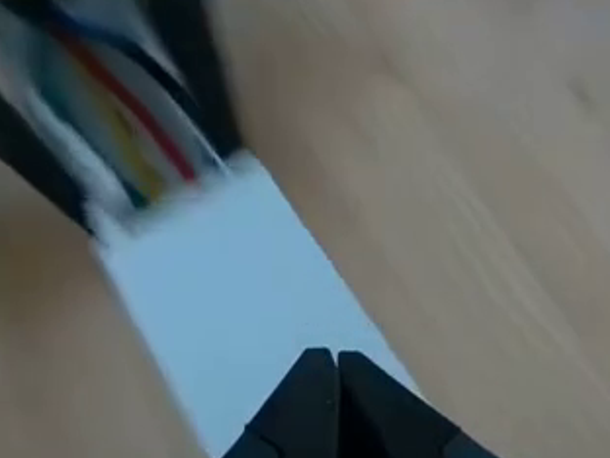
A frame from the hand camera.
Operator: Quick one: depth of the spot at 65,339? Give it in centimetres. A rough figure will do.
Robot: 22 centimetres.
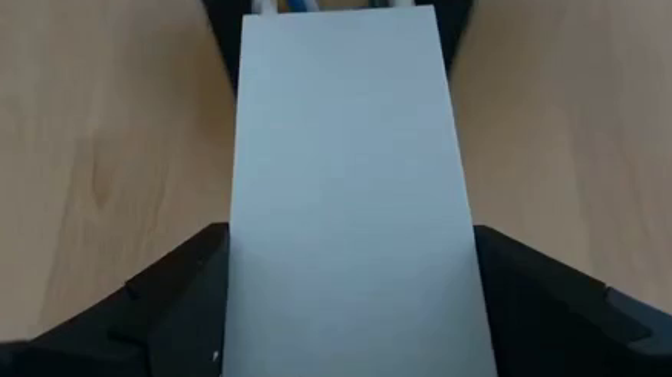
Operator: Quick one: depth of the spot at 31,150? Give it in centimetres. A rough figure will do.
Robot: 19 centimetres.
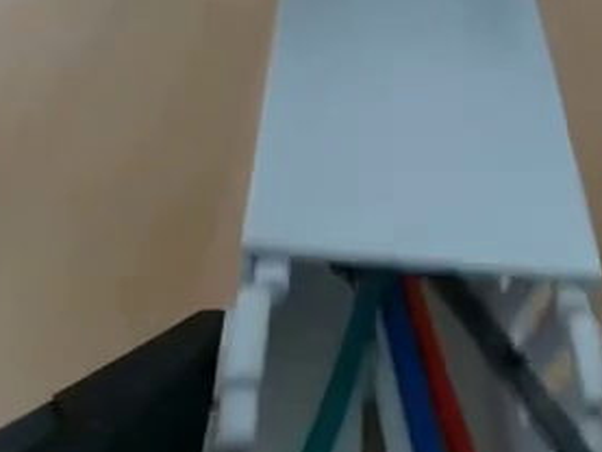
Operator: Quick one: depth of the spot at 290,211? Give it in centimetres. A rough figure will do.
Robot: 9 centimetres.
